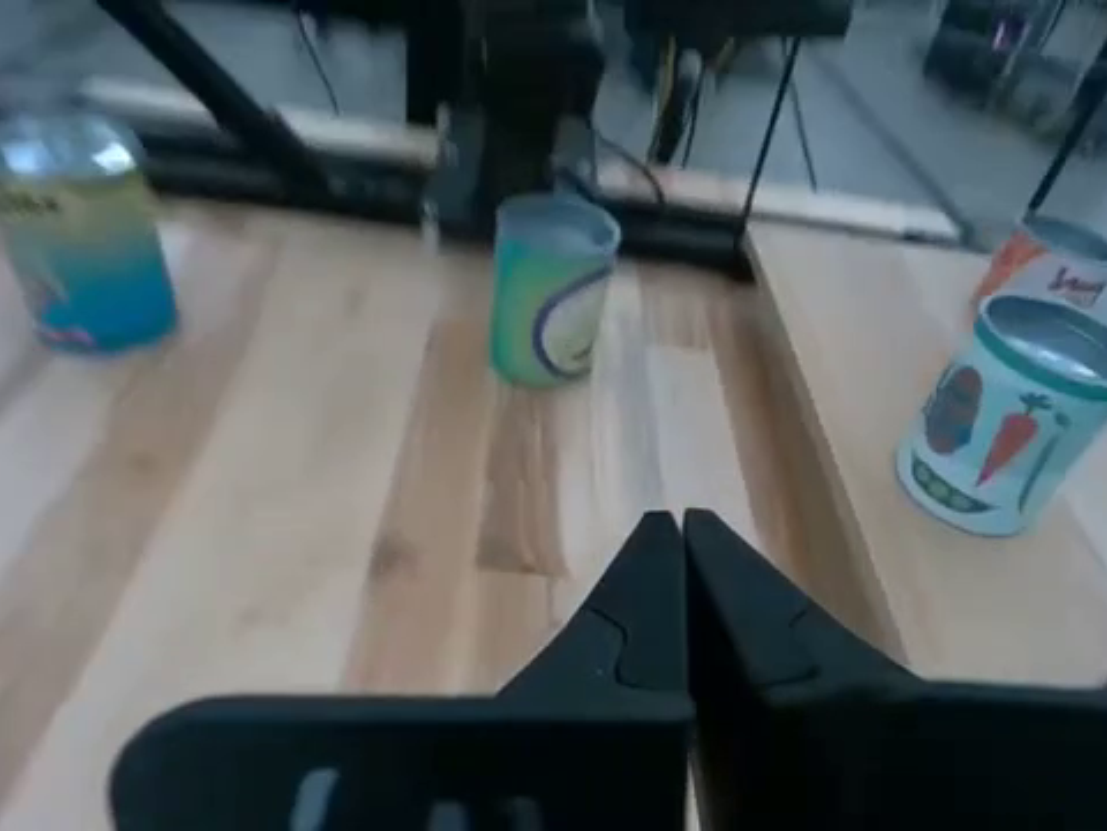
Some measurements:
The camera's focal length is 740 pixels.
i wonder if the pale-blue-topped can near (556, 238) is wider than 1 in

yes

Length of the pale-blue-topped can near (556, 238) (longest side)? (in inches)

Along its longest axis, the pale-blue-topped can near (556, 238) measures 4.1 in.

Any idea how far the pale-blue-topped can near (556, 238) is from the tall can near (1055, 264)? (in inches)

The real-world distance between the pale-blue-topped can near (556, 238) and the tall can near (1055, 264) is approximately 11.5 in.

What's the depth of the tall can near (1055, 264) in this frame? (in inches)

From where the picture was taken, the tall can near (1055, 264) is about 16.9 in away.

